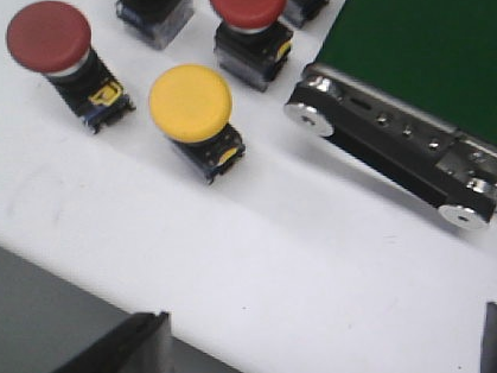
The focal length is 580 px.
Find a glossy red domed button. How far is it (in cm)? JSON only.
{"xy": [48, 33], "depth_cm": 27.1}
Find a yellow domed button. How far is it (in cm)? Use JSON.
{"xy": [190, 96], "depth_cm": 26.9}
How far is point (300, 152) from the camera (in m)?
0.345
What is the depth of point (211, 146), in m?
0.302
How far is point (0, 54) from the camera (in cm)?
34.5
